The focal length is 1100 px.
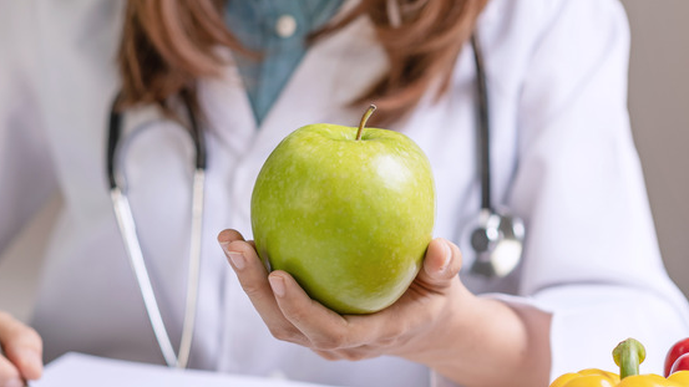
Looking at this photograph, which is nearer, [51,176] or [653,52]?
[51,176]

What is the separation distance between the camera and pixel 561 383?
52 cm

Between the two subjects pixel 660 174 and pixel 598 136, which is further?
pixel 660 174

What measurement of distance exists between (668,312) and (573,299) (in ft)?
0.30

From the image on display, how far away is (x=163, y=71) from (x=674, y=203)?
105 cm

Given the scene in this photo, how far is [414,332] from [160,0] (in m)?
0.55

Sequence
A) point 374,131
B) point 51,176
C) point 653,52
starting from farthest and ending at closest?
1. point 653,52
2. point 51,176
3. point 374,131

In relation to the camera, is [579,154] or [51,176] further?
[51,176]

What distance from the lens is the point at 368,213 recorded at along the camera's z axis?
629 mm

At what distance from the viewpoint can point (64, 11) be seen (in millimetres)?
1253

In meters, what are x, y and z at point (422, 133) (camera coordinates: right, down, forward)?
(0.08, -0.06, 1.13)

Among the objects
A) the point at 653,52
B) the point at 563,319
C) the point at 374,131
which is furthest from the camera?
the point at 653,52

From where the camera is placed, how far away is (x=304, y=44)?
117cm

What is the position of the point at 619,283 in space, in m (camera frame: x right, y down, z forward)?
(0.26, 0.08, 1.03)

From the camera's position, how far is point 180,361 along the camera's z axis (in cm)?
112

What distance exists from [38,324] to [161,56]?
0.35 meters

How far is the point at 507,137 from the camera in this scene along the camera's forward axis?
1155 millimetres

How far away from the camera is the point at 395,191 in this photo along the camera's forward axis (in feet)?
2.10

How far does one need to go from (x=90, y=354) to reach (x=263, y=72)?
0.38m

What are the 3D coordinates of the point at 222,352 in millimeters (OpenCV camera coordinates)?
(-129, 169, 1166)

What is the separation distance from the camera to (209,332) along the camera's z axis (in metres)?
1.17

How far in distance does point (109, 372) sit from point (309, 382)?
0.77ft

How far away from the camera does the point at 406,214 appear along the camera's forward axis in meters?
0.65
